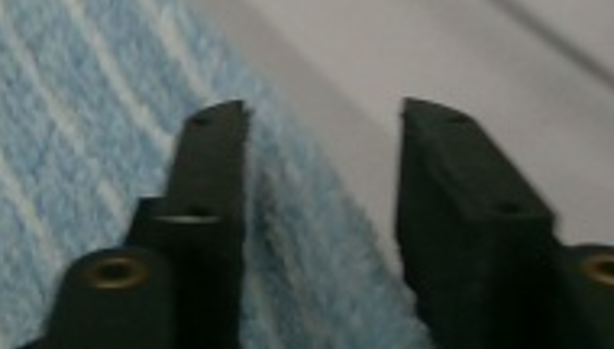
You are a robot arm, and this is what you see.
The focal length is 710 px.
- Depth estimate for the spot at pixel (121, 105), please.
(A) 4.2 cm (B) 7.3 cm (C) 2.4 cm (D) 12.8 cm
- D
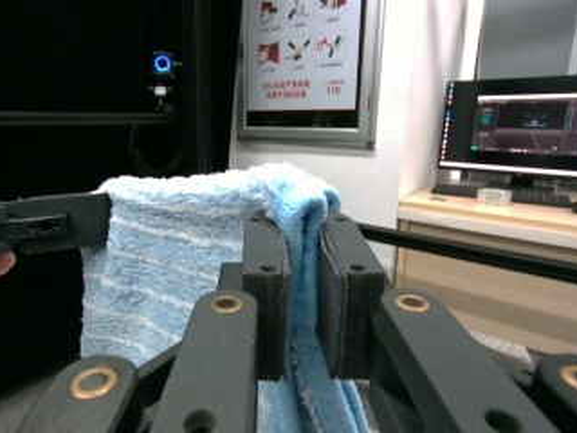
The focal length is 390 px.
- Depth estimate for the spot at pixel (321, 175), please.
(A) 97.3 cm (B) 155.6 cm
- B
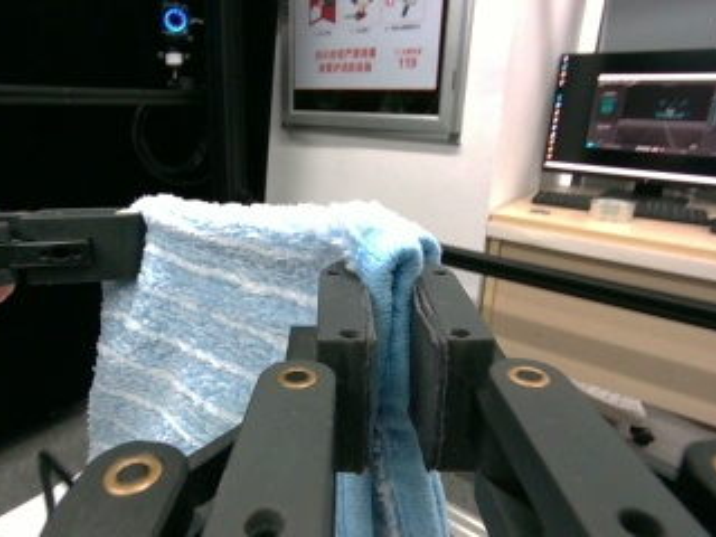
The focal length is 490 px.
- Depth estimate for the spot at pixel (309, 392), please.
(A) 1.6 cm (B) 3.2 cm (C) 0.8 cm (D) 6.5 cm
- D
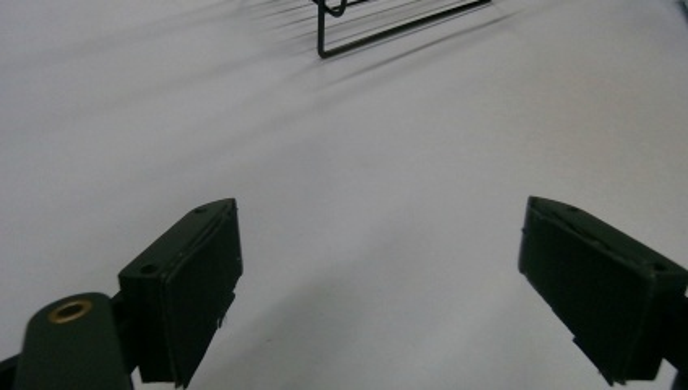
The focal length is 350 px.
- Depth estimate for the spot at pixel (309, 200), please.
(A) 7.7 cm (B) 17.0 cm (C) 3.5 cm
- B
